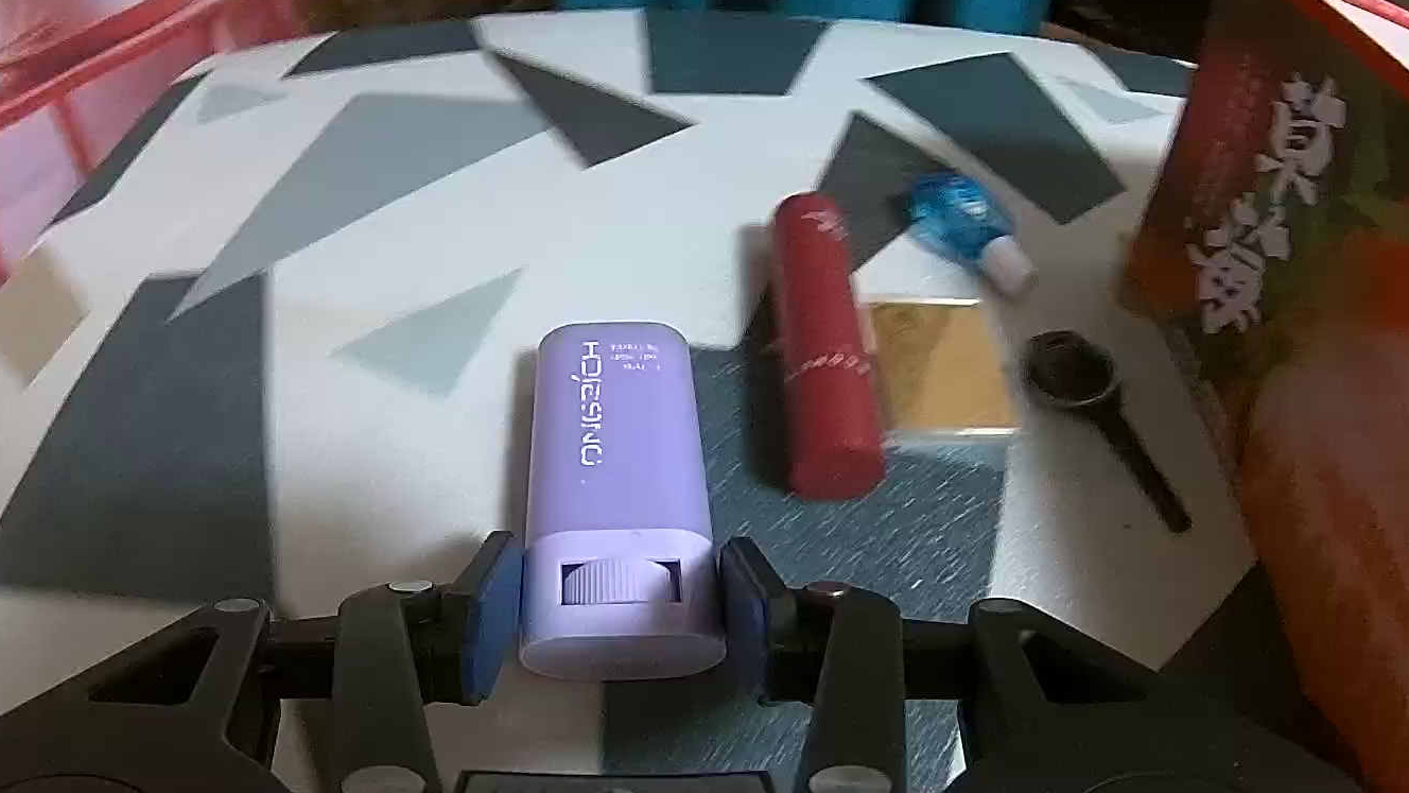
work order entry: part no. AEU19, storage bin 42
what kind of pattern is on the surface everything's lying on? grey geometric shapes on white
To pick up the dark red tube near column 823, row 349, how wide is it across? 2.2cm
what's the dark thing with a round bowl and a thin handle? it looks like a small black scoop or measuring spoon.
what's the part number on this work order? part no. AEU19
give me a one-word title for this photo gripped
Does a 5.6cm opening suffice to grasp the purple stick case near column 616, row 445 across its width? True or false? true
